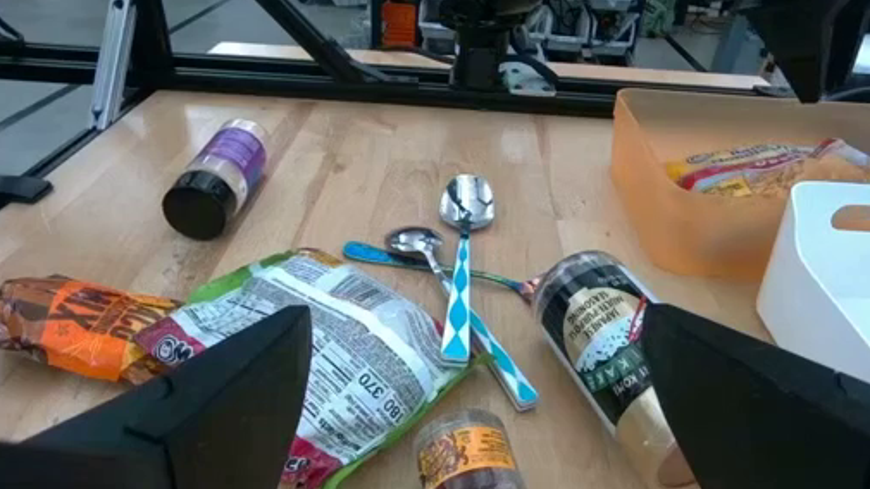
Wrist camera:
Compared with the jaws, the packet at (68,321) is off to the left.
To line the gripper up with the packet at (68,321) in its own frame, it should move 19.5 centimeters left and 8.9 centimeters down.
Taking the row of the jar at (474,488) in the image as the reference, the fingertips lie above it.
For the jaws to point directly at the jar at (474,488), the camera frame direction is down.
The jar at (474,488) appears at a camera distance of 20.7 centimeters.
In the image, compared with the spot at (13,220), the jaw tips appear lower.
